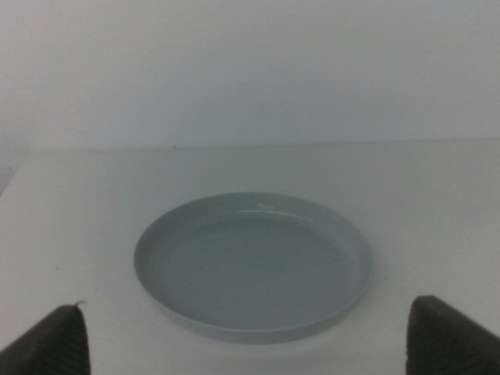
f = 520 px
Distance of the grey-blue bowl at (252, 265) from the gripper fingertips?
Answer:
11.8 inches.
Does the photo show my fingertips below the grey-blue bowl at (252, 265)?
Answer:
Yes.
